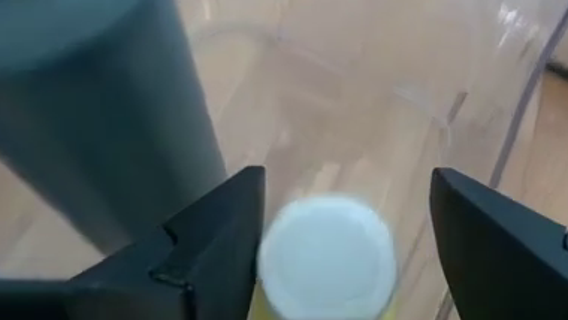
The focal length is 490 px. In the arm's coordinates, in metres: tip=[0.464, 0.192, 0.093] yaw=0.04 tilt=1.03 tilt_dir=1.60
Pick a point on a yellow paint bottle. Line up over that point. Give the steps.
Yellow paint bottle: at (325, 277)
Where the gripper would land: (327, 309)
Gap right in the picture: about -0.006 m
Gap up in the picture: about -0.024 m (as if seen from straight overhead; perspective puts the point's pixel above the landing spot)
Picture right, in the arm's axes = (cos(yaw), sin(yaw)) = (cos(0.04), sin(0.04)) = (0.999, 0.040)
Picture up, in the arm's axes = (-sin(yaw), cos(yaw)) = (-0.040, 0.999)
Move = gap right * picture right + gap up * picture up = -0.006 * (0.999, 0.040) + (-0.024) * (-0.040, 0.999) = (-0.005, -0.024) m
Goal = tip + move = (0.464, 0.192) + (-0.005, -0.024) = (0.459, 0.168) m
Distance to move = sqrt((-0.005)^2 + (-0.024)^2) = 0.025 m
Lined up to begin with (within 0.02 m)? 0.025 >= 0.02, so no
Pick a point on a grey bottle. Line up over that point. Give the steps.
Grey bottle: at (44, 54)
Where the gripper would land: (327, 309)
Gap right in the picture: about -0.050 m
Gap up in the picture: about -0.002 m
Picture right, in the arm's axes = (cos(yaw), sin(yaw)) = (cos(0.04), sin(0.04)) = (0.999, 0.040)
Picture up, in the arm's axes = (-sin(yaw), cos(yaw)) = (-0.040, 0.999)
Move = gap right * picture right + gap up * picture up = -0.050 * (0.999, 0.040) + (-0.002) * (-0.040, 0.999) = (-0.050, -0.004) m
Goal = tip + move = (0.464, 0.192) + (-0.050, -0.004) = (0.414, 0.188) m
Distance to move = sqrt((-0.050)^2 + (-0.004)^2) = 0.050 m
Lined up to begin with (within 0.02 m)? 0.050 >= 0.02, so no
